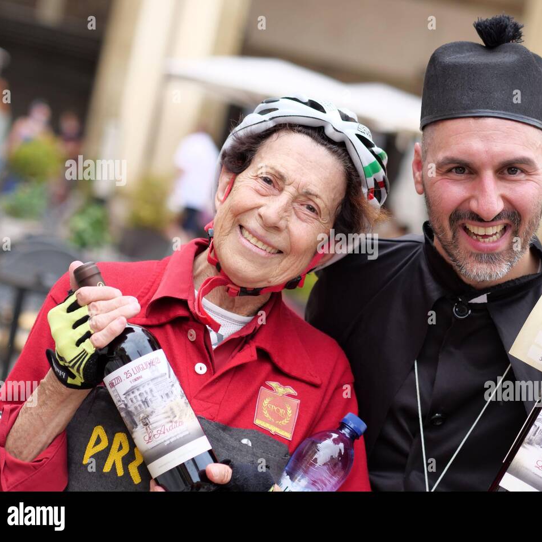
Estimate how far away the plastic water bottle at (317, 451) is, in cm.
218.9
